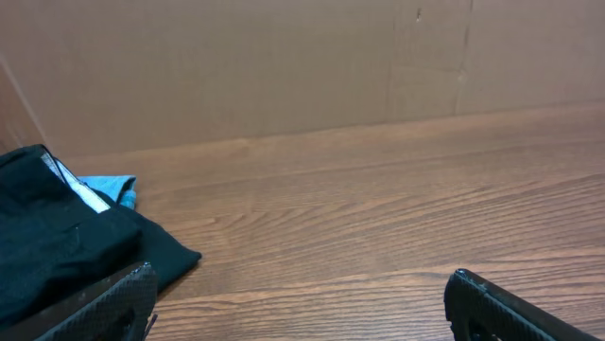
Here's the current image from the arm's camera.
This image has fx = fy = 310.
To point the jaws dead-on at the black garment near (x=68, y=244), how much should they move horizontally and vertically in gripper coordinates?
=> 8.1 in left / 4.0 in down
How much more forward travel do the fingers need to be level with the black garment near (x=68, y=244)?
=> ~5.5 in
